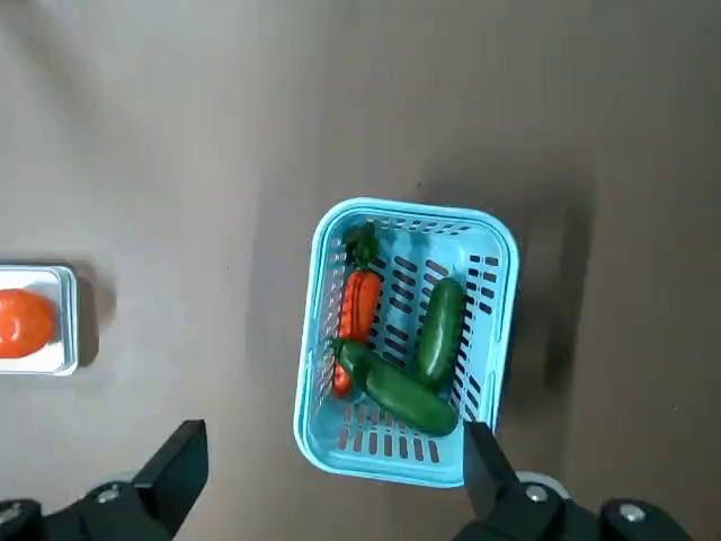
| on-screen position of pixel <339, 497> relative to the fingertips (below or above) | Below. |
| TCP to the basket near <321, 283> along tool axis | 27.8 cm. |
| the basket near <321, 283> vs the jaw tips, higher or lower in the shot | Higher. |
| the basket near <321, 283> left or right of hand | Left. |
